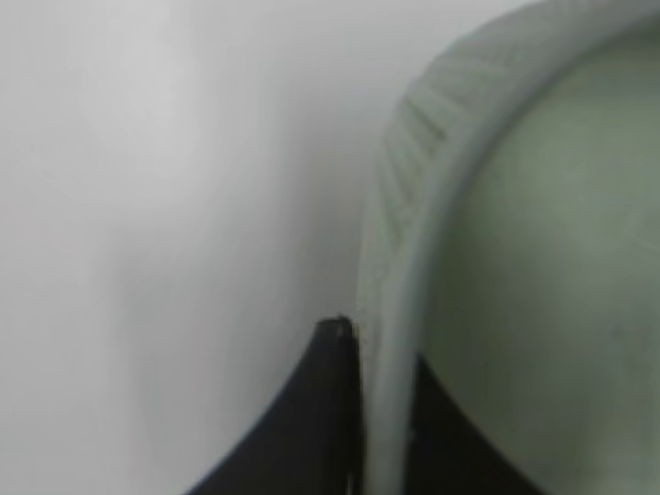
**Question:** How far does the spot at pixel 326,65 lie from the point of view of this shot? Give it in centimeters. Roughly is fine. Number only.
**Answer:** 19

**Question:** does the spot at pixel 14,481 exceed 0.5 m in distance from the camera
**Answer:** no

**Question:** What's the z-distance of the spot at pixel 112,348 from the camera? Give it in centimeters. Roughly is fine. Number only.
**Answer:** 21

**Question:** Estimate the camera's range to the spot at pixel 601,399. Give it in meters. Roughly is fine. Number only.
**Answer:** 0.18

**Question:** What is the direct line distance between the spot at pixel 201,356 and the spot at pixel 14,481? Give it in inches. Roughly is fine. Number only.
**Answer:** 3

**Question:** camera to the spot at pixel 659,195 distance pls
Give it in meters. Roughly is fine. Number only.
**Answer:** 0.17

